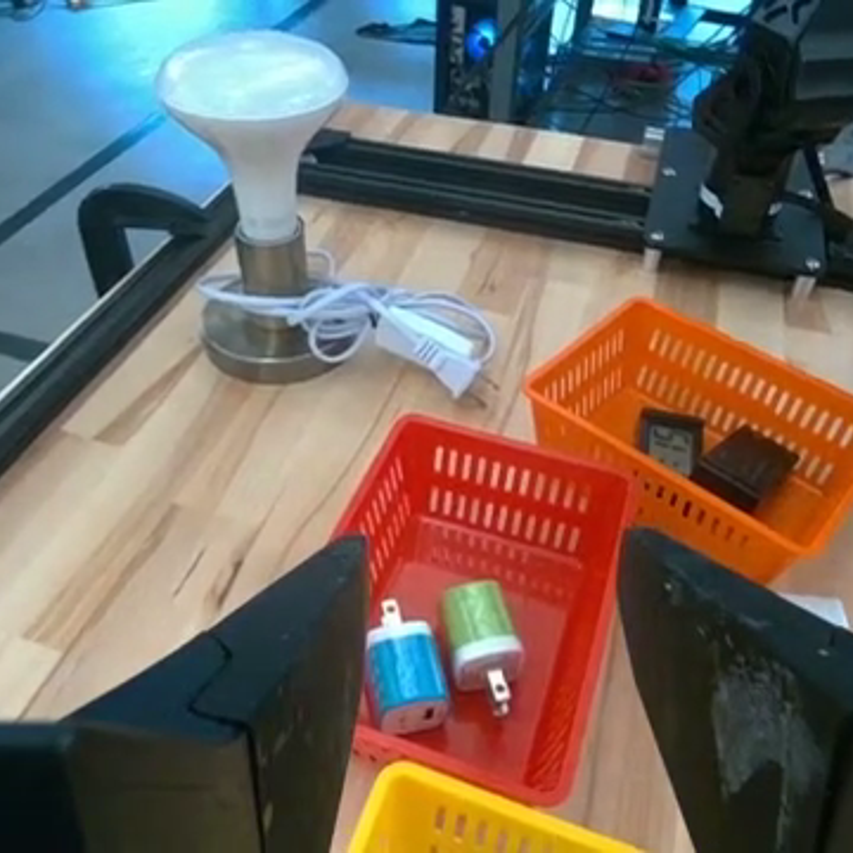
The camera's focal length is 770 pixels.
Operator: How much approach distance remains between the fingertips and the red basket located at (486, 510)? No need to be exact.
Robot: 24 cm
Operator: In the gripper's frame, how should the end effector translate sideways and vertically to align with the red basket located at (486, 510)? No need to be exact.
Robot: right by 2 cm and down by 11 cm
